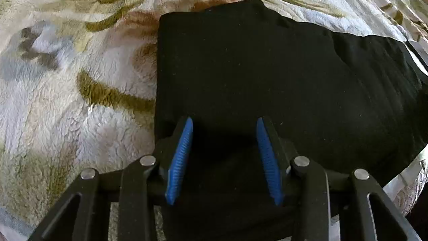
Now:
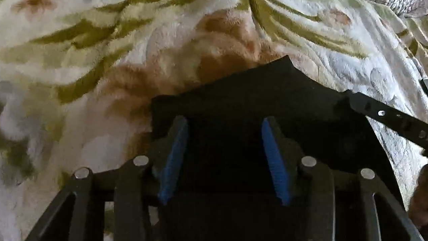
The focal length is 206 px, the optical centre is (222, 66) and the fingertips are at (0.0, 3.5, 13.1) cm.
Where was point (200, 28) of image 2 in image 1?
out of view
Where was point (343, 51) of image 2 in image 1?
[318, 10]
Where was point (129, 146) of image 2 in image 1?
[138, 50]
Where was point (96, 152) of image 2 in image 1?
[113, 55]
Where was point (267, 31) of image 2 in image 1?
out of view
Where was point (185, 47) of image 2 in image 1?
out of view
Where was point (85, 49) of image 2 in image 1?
[107, 4]
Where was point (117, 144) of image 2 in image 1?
[130, 50]
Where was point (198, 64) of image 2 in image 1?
[192, 6]
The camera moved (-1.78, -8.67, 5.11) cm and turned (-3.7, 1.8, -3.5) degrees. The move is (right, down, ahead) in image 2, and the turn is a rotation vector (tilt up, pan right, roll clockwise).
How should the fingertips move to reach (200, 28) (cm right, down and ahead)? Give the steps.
In image 1: out of view, so can't triangulate
Estimated depth ≈ 21.5 cm
Right of the camera ≈ -2.4 cm
Down from the camera ≈ -4.1 cm
Offset = (right, down, depth) − fingertips = (-2.4, -4.1, 21.5) − (0.0, 3.5, 13.1) = (-2.4, -7.6, 8.4) cm
Between the fingers? no
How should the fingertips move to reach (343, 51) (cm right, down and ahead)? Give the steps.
In image 1: (318, 10)
Lens distortion: too large to triangulate
Estimated depth ≈ 27.3 cm
Right of the camera ≈ 18.3 cm
Down from the camera ≈ -2.3 cm
Offset = (right, down, depth) − fingertips = (18.3, -2.3, 27.3) − (0.0, 3.5, 13.1) = (18.3, -5.8, 14.2) cm
Between the fingers? no
